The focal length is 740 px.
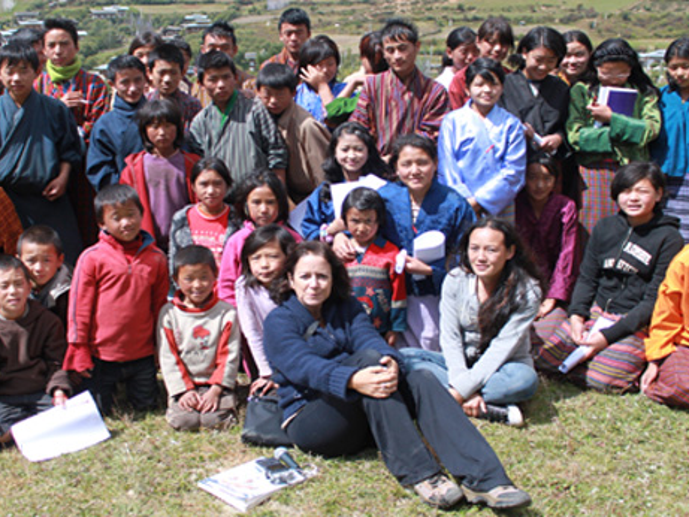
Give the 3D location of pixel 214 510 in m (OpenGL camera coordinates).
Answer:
(-0.57, -1.09, -3.21)

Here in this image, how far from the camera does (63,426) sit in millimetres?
3718

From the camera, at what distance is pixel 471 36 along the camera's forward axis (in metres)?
6.29

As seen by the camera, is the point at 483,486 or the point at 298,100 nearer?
the point at 483,486

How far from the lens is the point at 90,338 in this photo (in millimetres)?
4073

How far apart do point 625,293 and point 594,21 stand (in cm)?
7295

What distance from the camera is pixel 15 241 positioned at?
449cm

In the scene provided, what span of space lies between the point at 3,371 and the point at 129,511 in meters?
1.20

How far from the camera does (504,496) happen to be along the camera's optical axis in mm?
3068

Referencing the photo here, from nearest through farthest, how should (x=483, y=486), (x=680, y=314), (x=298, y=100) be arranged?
(x=483, y=486) → (x=680, y=314) → (x=298, y=100)

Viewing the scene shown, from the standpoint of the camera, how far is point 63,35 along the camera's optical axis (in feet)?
17.9

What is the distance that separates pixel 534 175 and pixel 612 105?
710mm

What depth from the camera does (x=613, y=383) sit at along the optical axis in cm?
438

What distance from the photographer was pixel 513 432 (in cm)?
390

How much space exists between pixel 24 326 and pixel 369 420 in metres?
1.92

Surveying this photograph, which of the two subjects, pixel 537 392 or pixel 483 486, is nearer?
pixel 483 486

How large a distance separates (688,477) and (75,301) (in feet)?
10.5

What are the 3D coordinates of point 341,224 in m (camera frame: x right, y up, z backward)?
(-0.02, 0.20, -4.45)

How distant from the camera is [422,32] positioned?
68.2 m

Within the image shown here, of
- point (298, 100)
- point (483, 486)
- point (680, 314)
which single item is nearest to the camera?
point (483, 486)

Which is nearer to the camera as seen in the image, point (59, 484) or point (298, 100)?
point (59, 484)

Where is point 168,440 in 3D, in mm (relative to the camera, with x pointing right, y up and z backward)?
(-916, -943, -3835)

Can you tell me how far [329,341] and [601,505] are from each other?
1.43m
